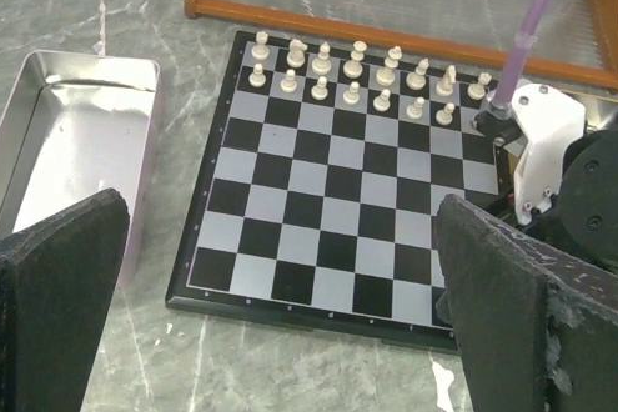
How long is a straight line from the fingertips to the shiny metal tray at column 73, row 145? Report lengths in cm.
Approx. 38.4 cm.
